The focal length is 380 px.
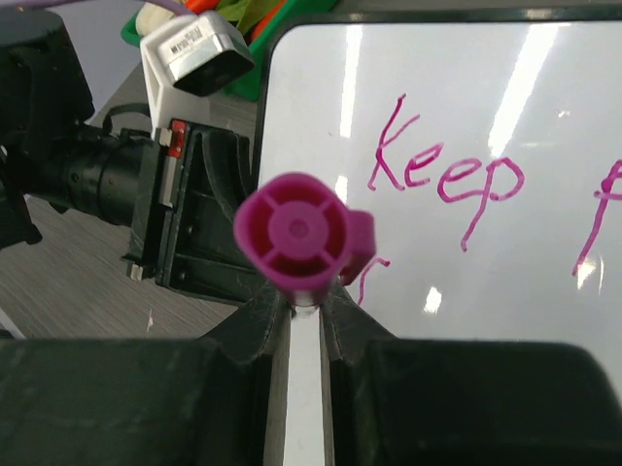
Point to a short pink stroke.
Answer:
[361, 283]

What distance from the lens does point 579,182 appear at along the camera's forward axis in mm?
155

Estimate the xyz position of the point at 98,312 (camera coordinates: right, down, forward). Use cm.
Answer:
(-23.1, 8.6, 40.8)

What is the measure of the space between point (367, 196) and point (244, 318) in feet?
0.408

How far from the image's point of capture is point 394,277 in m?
0.201

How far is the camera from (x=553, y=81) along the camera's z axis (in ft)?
0.507

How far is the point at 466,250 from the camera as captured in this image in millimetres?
181

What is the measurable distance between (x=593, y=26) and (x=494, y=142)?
5.3 centimetres

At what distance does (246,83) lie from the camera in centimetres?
43.0

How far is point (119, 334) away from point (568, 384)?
42.7cm

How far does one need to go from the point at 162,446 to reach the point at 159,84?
0.211 metres

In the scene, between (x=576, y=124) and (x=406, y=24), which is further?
(x=406, y=24)

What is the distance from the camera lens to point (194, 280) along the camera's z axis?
239mm

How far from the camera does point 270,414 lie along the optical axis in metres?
0.062

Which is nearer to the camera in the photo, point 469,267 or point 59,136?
point 469,267

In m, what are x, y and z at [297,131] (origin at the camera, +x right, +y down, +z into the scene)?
(-0.008, -0.057, 0.216)

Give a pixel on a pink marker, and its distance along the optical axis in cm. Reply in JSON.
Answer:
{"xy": [296, 238], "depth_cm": 5.6}

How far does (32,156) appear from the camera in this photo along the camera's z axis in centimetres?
22.1

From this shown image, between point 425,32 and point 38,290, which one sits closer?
point 425,32
